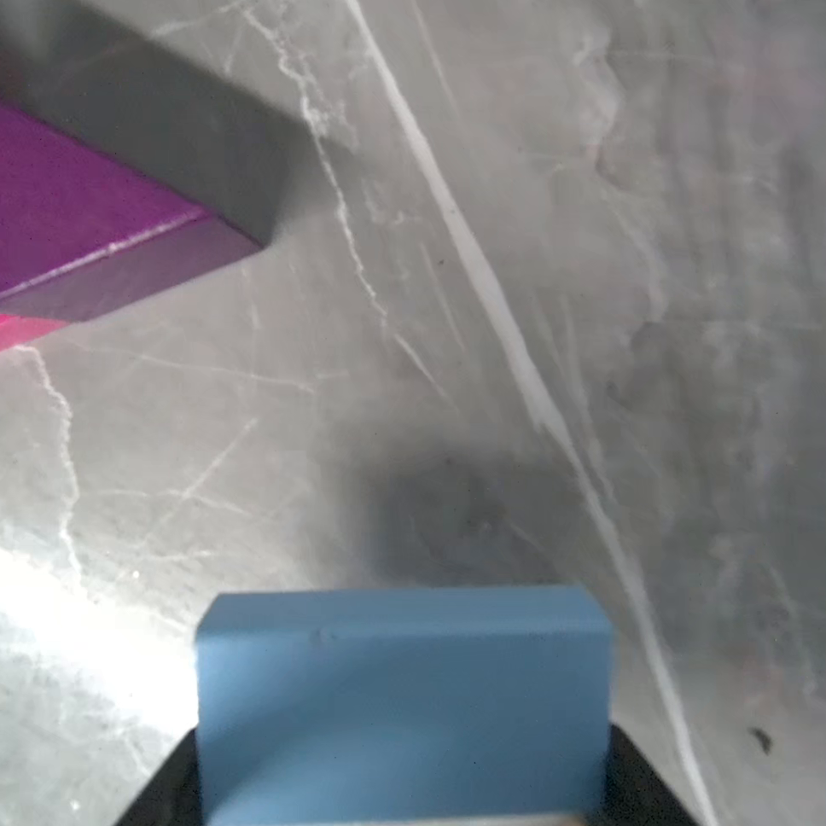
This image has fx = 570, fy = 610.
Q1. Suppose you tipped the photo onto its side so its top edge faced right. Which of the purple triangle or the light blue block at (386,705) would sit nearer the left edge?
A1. the light blue block

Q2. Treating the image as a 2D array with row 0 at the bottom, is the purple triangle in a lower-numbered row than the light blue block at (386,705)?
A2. no

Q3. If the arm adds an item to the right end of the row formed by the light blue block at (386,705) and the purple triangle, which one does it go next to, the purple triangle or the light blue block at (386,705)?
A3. the light blue block

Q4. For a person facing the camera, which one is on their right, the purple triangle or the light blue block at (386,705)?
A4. the purple triangle

